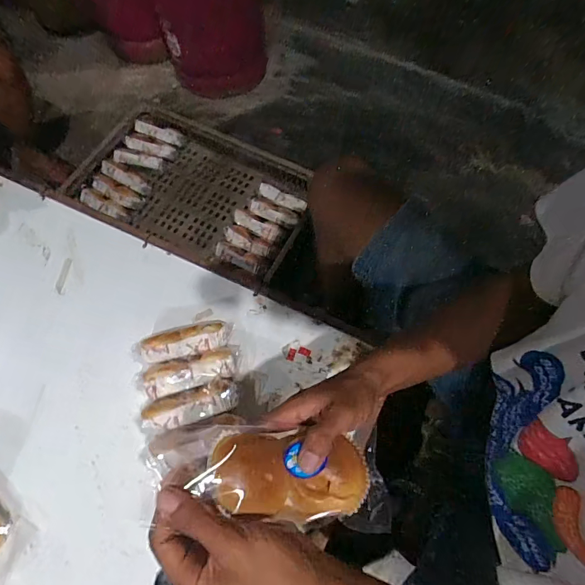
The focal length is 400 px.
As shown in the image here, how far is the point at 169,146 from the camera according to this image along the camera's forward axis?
1.072 meters

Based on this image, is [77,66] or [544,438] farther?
[77,66]

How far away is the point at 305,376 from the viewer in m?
0.643

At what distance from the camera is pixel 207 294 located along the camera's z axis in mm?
686

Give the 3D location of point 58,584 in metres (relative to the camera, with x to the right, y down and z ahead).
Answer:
(-0.318, 0.396, 0.540)

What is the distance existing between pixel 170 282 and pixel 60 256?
0.686ft

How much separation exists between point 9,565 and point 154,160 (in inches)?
35.10

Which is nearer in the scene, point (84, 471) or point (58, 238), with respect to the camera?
point (84, 471)

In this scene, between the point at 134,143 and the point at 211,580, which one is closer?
the point at 211,580

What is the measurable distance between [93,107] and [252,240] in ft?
1.960

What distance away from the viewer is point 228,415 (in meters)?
0.571

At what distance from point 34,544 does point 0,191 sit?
0.628 metres

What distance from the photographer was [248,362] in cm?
65.1

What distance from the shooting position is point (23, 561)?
544mm

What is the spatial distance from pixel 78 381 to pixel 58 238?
0.894 feet

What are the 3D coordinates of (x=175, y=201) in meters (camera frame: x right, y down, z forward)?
(-0.302, -0.234, 1.028)

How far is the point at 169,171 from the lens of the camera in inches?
41.80

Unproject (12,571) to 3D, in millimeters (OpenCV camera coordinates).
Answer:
(-379, 378, 538)

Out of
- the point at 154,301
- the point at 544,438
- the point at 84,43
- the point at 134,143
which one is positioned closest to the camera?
the point at 544,438

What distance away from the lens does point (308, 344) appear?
66.3 centimetres

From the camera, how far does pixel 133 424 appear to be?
0.603 m

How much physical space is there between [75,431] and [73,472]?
58mm

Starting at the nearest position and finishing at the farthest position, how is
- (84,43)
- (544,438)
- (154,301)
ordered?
(544,438) < (154,301) < (84,43)
